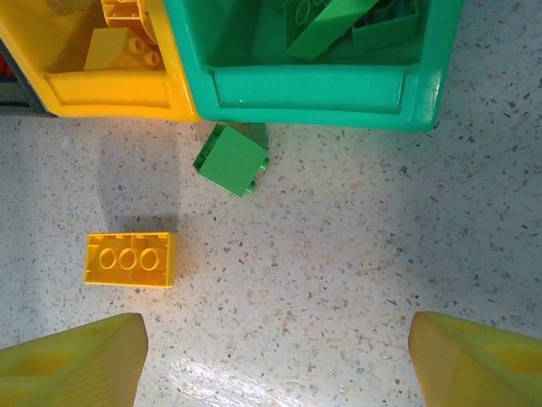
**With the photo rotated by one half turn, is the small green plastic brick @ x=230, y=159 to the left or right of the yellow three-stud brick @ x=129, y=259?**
left

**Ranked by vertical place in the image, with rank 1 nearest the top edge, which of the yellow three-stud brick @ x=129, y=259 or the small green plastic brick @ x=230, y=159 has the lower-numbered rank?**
the small green plastic brick

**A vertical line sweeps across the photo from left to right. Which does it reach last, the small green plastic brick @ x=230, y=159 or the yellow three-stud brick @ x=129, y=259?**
the small green plastic brick

